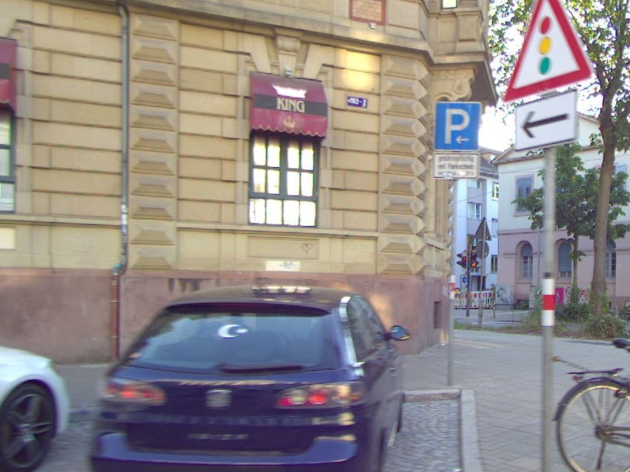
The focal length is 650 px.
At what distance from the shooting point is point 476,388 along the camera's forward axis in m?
7.35

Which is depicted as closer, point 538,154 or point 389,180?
point 538,154

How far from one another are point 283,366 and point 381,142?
8002 millimetres

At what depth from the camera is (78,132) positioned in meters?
10.2

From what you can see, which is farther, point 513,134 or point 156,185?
point 156,185

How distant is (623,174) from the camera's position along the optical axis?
3141 centimetres

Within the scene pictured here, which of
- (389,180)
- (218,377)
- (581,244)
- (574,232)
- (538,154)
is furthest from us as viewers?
(581,244)

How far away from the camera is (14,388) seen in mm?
5075

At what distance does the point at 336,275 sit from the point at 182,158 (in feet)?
9.52

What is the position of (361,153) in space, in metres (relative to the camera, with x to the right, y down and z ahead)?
(0.82, -1.33, 11.08)

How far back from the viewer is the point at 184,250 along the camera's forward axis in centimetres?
1038

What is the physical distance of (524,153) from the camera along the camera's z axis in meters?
4.27

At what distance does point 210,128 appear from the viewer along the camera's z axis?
10589mm

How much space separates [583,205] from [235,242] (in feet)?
77.7

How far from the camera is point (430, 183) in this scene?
1298 centimetres

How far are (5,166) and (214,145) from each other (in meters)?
2.81

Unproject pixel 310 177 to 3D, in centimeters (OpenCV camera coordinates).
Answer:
(-3, -91, 1093)

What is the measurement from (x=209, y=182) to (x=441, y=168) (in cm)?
398

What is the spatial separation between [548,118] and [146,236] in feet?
23.9

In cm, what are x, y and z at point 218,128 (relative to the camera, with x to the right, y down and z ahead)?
(-142, -157, 1061)

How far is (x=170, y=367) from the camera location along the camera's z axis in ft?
11.6

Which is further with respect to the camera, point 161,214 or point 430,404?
point 161,214

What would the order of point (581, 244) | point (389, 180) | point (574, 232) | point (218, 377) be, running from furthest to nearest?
point (581, 244)
point (574, 232)
point (389, 180)
point (218, 377)
